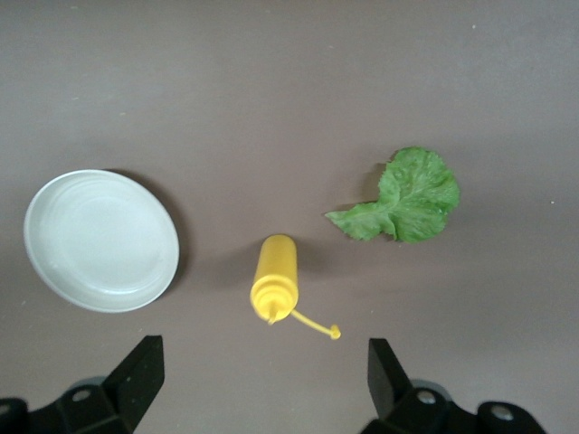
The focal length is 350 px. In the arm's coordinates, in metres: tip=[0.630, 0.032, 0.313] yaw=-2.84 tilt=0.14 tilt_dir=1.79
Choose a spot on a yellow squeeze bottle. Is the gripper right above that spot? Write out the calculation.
Yellow squeeze bottle: at (274, 294)
Where the gripper would land: (283, 205)
Offset right in the image ≈ -0.006 m
Offset up in the image ≈ -0.055 m
Image right, in the arm's axes = (cos(yaw), sin(yaw)) = (cos(-2.84), sin(-2.84)) = (-0.955, -0.297)
Image up, in the arm's axes = (-sin(yaw), cos(yaw)) = (0.297, -0.955)
Move = offset right * image right + offset up * image up = -0.006 * (-0.955, -0.297) + (-0.055) * (0.297, -0.955) = (-0.011, 0.054) m
Target = tip + move = (0.630, 0.032) + (-0.011, 0.054) = (0.619, 0.086) m
Length of the move = sqrt((-0.011)^2 + 0.054^2) = 0.055 m
Lined up (within 0.02 m)? 0.055 >= 0.02, so no
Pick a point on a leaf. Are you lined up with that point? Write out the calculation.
Leaf: at (419, 194)
Where the gripper would land: (283, 205)
Offset right in the image ≈ 0.175 m
Offset up in the image ≈ 0.016 m
Image right, in the arm's axes = (cos(yaw), sin(yaw)) = (cos(-2.84), sin(-2.84)) = (-0.955, -0.297)
Image up, in the arm's axes = (-sin(yaw), cos(yaw)) = (0.297, -0.955)
Move = offset right * image right + offset up * image up = 0.175 * (-0.955, -0.297) + 0.016 * (0.297, -0.955) = (-0.162, -0.067) m
Target = tip + move = (0.630, 0.032) + (-0.162, -0.067) = (0.468, -0.035) m
Length of the move = sqrt((-0.162)^2 + (-0.067)^2) = 0.175 m
Lined up (within 0.02 m)? 0.175 >= 0.02, so no
